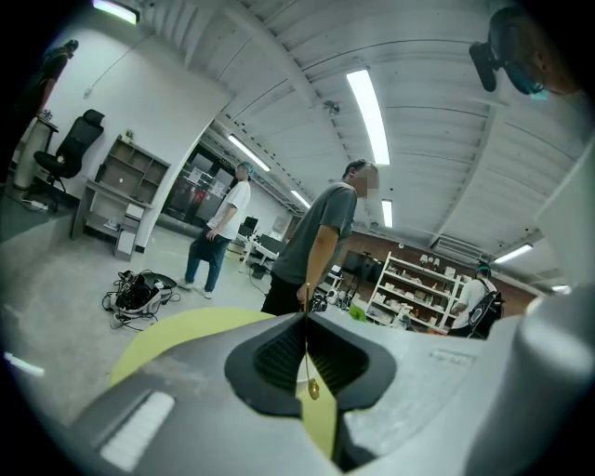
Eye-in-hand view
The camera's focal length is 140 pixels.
In terms of distance from the camera, by what margin does pixel (323, 157) exceed pixel (357, 187)?
Options: 1.07 m | 1.77 m
-> 1.77 m
How far is pixel (194, 212) from me, looking through this camera?
Options: 2.39 m | 5.99 m | 3.78 m
-> 3.78 m
What distance separates pixel (407, 327) from the camera?
Options: 2.53 m | 5.14 m
-> 2.53 m
For this image, determine the depth of pixel (296, 287).
Options: 0.33 m | 0.71 m | 0.15 m | 1.52 m
-> 0.71 m
which of pixel (284, 290) and pixel (241, 214) does the camera see from farther away
Options: pixel (241, 214) | pixel (284, 290)
-> pixel (241, 214)
